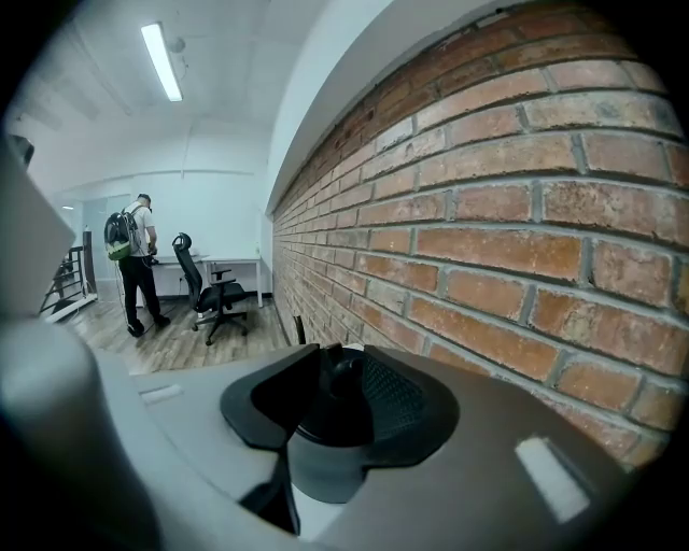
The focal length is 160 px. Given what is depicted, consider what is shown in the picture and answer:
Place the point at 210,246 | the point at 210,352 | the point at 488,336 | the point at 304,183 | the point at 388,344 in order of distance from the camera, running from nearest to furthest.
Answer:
the point at 488,336
the point at 388,344
the point at 304,183
the point at 210,352
the point at 210,246

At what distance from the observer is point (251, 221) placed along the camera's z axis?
235.5 centimetres

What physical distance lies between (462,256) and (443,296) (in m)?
0.065

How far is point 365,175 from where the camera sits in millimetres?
376

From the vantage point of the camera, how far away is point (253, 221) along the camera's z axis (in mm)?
2369

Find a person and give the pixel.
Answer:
(134,264)

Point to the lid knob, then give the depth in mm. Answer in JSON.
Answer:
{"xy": [341, 372], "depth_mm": 95}

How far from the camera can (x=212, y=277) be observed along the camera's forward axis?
6.204 feet

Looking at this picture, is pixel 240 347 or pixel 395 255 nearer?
pixel 395 255

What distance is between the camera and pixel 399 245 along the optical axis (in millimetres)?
294

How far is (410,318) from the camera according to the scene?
0.275 meters

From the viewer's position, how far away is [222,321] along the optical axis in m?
1.521

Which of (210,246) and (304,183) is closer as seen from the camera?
(304,183)

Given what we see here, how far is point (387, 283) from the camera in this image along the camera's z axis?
1.077 feet

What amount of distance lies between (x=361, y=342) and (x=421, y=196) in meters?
0.366

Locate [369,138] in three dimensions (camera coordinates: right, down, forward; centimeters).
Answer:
(6.7, -34.0, 34.8)

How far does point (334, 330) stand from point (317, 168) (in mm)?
694

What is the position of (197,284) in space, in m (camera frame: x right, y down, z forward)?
(-1.409, 0.130, 1.273)

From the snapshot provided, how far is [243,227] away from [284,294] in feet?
5.266
